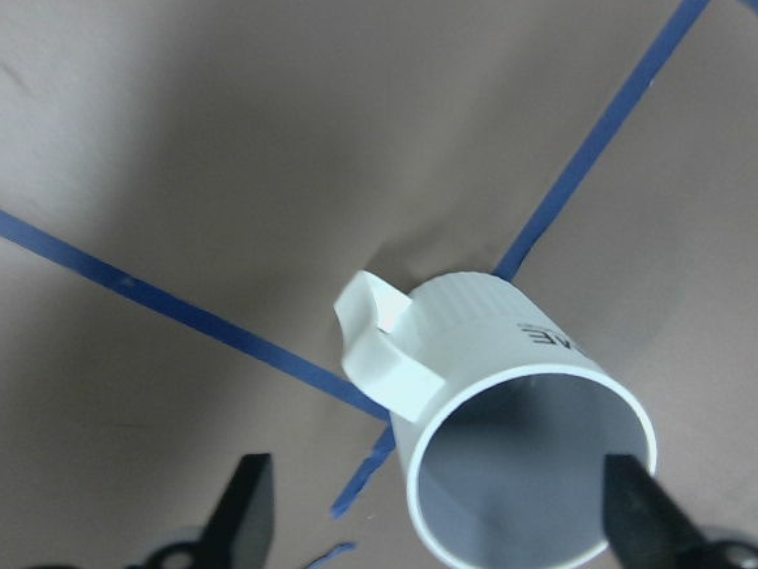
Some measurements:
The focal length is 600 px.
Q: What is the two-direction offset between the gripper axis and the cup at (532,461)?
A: Right 0.047 m, then down 0.036 m.
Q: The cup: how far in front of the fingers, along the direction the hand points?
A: ~0.087 m.
